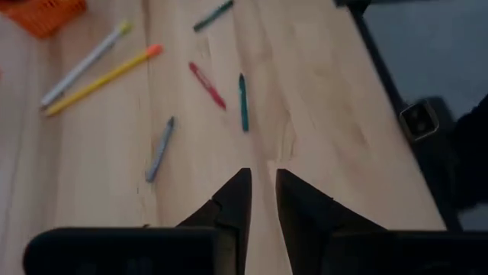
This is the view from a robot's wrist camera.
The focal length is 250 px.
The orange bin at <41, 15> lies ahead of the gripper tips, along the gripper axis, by 28 cm.
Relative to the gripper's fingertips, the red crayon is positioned 6 cm left, 1 cm up and 26 cm forward.
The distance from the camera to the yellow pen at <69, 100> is 32 cm.
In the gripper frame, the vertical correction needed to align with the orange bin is 10 cm up.
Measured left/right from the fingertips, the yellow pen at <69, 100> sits 25 cm left.
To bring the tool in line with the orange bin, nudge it left.
